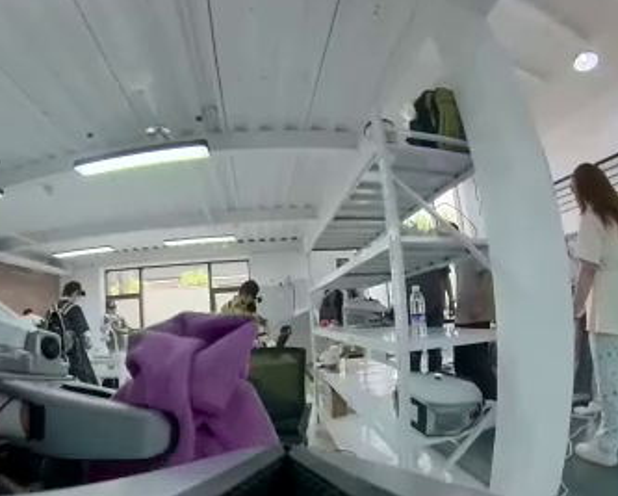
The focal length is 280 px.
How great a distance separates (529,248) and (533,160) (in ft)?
1.150

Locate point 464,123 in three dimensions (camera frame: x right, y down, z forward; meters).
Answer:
(0.719, -0.604, 1.229)

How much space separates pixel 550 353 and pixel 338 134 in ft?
8.342

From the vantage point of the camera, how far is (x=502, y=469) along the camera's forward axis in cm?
82.1

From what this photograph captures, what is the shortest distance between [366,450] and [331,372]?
2.476 feet

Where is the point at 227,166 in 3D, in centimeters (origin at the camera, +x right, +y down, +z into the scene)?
(-94.4, -98.3, 327.3)

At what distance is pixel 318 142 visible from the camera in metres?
2.737

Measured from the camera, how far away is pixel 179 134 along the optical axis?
2505 mm

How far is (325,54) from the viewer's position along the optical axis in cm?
189.7

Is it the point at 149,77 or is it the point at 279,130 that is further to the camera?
the point at 279,130

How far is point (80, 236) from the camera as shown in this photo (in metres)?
3.934

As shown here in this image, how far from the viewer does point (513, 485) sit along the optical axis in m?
0.755

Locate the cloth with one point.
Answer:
(188, 381)

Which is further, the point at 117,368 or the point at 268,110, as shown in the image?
the point at 117,368

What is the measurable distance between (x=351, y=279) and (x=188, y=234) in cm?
349.0

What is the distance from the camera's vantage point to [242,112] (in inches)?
94.40

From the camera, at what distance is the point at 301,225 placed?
5190 mm

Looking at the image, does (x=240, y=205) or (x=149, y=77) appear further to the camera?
(x=240, y=205)
